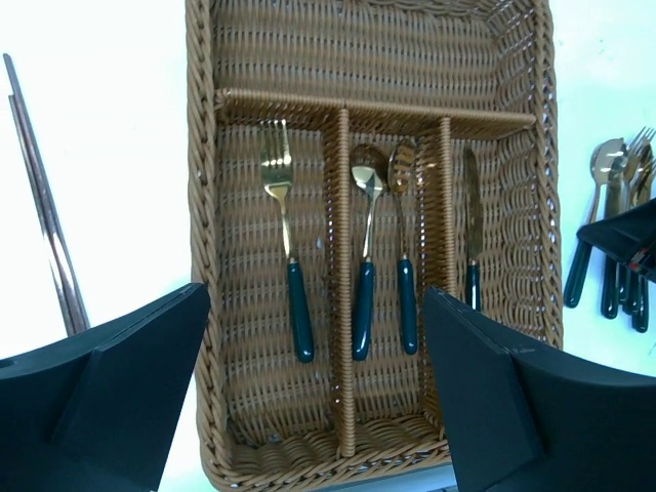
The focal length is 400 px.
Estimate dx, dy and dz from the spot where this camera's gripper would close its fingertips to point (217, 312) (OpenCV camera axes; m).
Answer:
(-0.066, 0.024, 0.114)

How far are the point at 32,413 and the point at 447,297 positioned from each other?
0.353ft

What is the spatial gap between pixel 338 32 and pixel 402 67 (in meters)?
0.06

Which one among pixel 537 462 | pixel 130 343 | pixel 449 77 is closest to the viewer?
pixel 537 462

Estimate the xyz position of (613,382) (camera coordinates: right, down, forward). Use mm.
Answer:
(44, 20, 61)

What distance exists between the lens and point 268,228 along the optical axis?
1.056 ft

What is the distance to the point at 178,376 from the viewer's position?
12.5cm

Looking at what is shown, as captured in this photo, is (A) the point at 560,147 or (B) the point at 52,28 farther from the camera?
(A) the point at 560,147

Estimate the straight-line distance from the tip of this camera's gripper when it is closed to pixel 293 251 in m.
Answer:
0.18

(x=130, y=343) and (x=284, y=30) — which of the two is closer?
(x=130, y=343)

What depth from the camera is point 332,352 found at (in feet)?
1.07

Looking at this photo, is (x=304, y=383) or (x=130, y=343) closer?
(x=130, y=343)

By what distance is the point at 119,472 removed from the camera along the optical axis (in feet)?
0.30

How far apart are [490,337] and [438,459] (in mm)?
258

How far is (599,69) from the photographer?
16.91 inches

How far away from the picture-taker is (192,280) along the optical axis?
0.853 feet

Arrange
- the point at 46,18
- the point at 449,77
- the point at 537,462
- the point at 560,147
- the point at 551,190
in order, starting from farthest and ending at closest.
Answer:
1. the point at 560,147
2. the point at 449,77
3. the point at 551,190
4. the point at 46,18
5. the point at 537,462

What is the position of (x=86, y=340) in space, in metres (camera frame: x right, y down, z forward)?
(-0.055, 0.021, 0.090)

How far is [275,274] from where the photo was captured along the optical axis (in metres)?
0.32

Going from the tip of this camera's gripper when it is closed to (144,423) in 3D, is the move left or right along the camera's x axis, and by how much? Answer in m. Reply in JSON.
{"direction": "left", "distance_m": 0.041}

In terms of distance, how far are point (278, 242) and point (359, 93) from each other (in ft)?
0.48

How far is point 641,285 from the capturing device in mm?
432

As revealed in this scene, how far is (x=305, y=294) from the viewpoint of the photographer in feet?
1.08

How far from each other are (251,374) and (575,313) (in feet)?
1.11

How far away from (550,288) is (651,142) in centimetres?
26.3

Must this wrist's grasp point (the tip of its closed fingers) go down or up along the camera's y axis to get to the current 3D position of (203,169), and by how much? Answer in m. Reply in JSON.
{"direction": "up", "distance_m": 0.068}

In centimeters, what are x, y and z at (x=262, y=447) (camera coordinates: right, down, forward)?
(-5.1, 15.4, 31.1)
